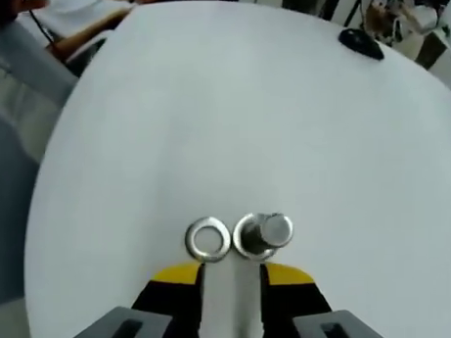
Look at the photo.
width (the round metal washer near (207, 222)): 3.5 centimetres.
measured depth of the round metal washer near (207, 222): 15.9 centimetres.
